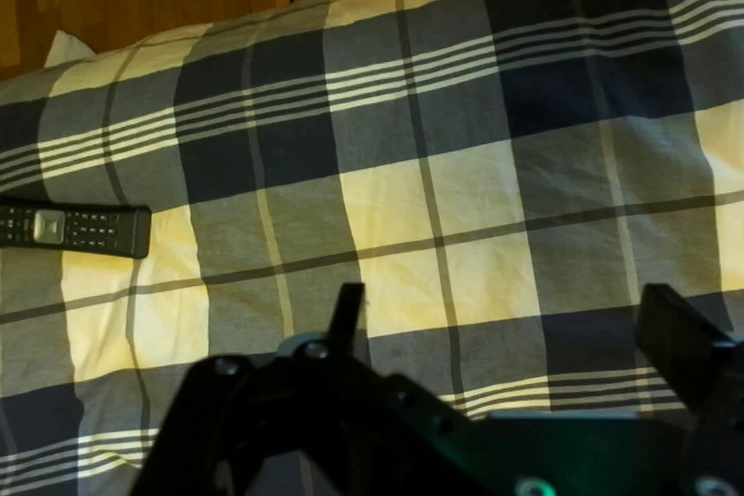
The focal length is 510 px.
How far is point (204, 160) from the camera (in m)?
0.497
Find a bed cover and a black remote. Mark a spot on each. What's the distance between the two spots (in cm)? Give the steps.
Bed cover: at (502, 157), depth ≈ 44.7 cm
Black remote: at (80, 228), depth ≈ 51.1 cm
Offset across the image ≈ 41.8 cm
Depth offset = 51.1 − 44.7 = 6.4 cm
Total distance = √(offset across the image² + depth offset²) = √(41.8² + 6.4²) = 42.3 cm
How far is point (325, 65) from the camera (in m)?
0.481
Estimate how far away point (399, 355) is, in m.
0.463
